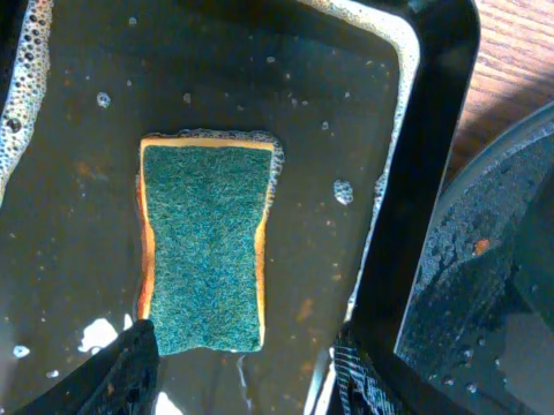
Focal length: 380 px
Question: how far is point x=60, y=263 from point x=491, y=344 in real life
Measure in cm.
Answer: 23.3 cm

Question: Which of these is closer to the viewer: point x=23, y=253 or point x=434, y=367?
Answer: Point x=23, y=253

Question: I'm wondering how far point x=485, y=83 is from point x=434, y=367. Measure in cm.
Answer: 15.8 cm

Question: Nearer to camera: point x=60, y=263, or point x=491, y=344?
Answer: Point x=60, y=263

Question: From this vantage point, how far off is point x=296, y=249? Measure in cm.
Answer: 18.6 cm

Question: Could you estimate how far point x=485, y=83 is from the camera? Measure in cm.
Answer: 21.0 cm

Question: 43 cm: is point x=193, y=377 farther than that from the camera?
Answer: Nope

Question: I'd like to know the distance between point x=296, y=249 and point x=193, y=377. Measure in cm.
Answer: 8.0 cm

